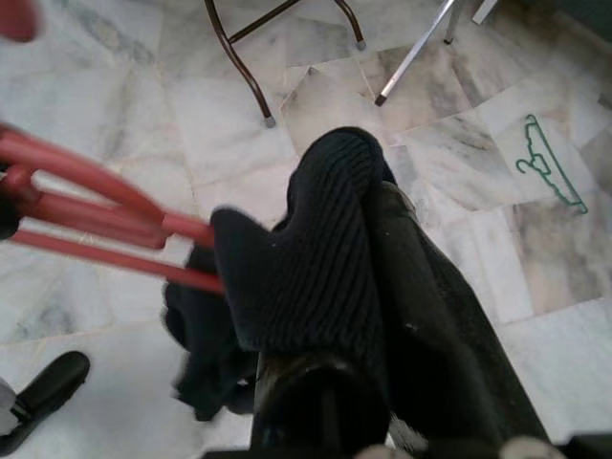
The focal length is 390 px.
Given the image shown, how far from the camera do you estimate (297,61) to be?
3.782 ft

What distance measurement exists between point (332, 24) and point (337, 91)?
0.283 meters

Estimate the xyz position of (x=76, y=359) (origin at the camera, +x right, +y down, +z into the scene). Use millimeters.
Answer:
(-426, 249, 715)

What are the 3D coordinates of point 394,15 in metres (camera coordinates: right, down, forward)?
(0.307, -0.729, 1.342)

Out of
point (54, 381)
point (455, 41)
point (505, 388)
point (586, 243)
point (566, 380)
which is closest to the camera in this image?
point (505, 388)

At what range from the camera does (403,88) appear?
120.5cm

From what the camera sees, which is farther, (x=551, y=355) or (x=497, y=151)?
(x=497, y=151)

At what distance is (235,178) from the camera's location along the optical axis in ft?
3.138

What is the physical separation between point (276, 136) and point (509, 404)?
1003mm

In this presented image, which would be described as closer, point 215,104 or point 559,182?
point 215,104

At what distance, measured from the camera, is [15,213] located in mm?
139

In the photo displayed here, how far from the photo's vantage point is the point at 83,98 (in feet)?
3.149

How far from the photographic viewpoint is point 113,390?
73.5 centimetres

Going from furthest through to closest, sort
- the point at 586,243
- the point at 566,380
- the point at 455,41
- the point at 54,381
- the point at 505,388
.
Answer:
the point at 455,41, the point at 586,243, the point at 566,380, the point at 54,381, the point at 505,388

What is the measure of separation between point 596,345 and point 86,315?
1201mm

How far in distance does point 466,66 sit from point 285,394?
1.479 m

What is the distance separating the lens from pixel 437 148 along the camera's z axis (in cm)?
113.2

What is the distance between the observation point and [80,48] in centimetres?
101.4

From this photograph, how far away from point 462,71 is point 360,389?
144.6 centimetres

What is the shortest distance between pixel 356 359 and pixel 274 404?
0.018 metres

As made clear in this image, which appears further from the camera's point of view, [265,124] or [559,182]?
[559,182]

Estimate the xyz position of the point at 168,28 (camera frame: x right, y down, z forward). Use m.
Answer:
(-0.393, -0.562, 1.100)

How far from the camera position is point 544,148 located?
1235 millimetres
